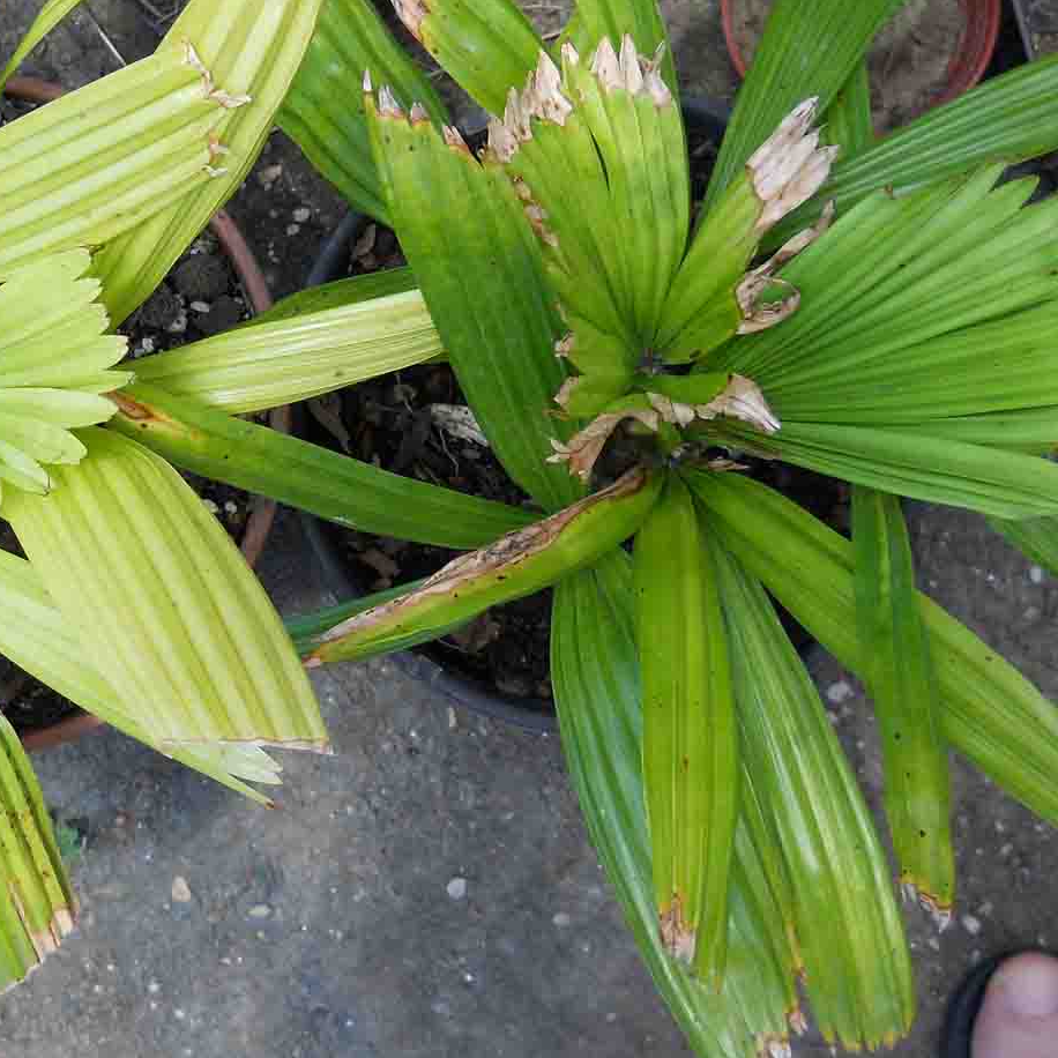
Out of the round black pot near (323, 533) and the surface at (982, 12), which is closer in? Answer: That's the round black pot near (323, 533).
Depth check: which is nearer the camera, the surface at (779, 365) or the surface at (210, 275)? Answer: The surface at (779, 365) is in front.
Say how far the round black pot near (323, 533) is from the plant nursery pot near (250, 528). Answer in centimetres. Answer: 3.1 cm or so.
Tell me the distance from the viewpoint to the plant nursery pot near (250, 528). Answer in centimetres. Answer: Around 50.7 cm.
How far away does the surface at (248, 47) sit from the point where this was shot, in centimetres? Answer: Depth: 35.0 cm.
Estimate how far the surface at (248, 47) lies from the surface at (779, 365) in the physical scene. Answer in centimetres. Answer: approx 14.1 cm
